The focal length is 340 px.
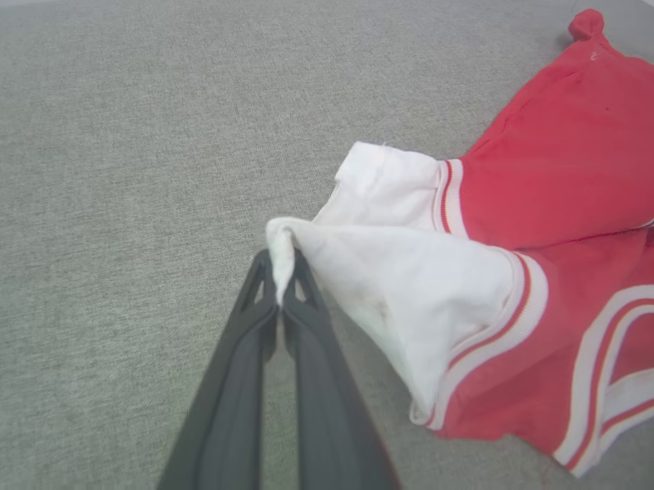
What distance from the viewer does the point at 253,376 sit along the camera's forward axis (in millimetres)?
64

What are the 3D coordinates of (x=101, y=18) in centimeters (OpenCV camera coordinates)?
(-19.1, -19.3, 25.2)

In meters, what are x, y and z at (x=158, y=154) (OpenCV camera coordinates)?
(-0.095, -0.051, 0.177)

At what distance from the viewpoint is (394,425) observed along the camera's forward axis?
14.2 centimetres

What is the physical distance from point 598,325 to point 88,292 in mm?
246

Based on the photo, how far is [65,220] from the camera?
15.1cm

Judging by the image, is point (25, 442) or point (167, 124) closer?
point (25, 442)

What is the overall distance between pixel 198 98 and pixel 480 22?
0.275 m

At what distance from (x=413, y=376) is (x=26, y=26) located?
0.383 m

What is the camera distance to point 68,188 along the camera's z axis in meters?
0.159

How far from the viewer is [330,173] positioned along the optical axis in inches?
7.42

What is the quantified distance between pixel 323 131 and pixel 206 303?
4.90 inches

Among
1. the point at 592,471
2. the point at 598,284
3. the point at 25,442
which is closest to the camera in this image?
the point at 25,442

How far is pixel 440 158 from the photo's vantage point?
20.7 cm

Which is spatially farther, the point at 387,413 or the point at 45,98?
the point at 45,98

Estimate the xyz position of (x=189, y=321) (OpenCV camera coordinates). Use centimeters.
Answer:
(-6.0, 3.4, 14.1)

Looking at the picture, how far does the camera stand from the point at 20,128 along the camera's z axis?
174 millimetres

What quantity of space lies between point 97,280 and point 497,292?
0.168 m

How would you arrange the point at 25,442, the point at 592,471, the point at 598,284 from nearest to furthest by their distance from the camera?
the point at 25,442 → the point at 592,471 → the point at 598,284

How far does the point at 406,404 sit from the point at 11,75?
0.318 m

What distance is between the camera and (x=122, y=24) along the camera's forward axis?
0.811 feet

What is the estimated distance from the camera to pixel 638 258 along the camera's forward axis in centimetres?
20.0

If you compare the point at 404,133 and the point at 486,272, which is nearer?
the point at 486,272
